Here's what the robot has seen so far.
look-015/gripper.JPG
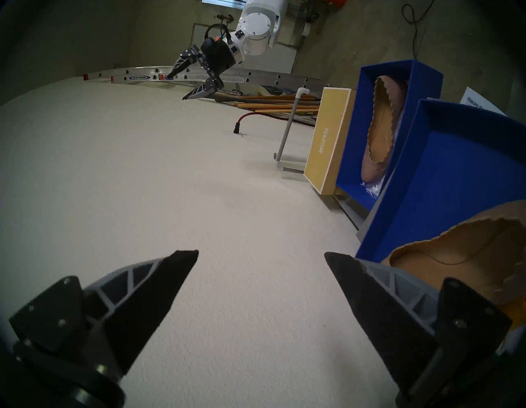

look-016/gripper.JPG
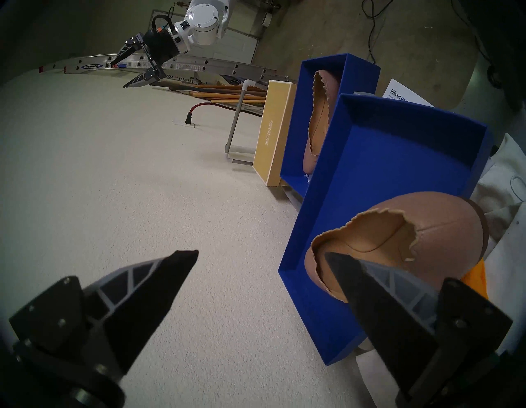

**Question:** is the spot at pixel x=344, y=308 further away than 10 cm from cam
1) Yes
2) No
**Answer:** 1

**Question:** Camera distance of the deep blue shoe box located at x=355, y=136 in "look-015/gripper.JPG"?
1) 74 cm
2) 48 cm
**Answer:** 2

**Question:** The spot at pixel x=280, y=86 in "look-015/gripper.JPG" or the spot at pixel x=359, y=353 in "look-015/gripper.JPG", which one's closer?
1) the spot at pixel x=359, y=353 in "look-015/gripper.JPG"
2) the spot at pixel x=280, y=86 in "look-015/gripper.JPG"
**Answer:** 1

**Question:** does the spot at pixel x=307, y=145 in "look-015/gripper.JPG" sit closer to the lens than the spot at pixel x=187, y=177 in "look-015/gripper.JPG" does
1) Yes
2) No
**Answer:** 2

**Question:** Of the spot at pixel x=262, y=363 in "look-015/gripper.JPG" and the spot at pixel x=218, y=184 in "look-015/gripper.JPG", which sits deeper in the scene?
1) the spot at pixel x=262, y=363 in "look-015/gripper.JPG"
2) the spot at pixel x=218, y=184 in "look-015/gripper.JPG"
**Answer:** 2

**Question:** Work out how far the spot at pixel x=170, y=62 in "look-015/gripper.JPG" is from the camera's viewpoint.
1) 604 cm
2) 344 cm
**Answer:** 2

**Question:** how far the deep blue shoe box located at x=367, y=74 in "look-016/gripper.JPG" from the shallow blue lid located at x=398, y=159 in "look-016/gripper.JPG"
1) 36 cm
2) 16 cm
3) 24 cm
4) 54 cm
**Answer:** 3

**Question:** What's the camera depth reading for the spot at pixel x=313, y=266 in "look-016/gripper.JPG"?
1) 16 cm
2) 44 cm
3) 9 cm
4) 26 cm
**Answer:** 4

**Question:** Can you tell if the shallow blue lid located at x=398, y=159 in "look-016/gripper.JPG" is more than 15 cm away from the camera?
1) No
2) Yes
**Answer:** 2

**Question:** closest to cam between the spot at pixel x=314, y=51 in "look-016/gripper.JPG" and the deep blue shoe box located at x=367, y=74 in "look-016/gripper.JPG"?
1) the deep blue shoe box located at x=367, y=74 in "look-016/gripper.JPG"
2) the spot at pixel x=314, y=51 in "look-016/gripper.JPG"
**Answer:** 1

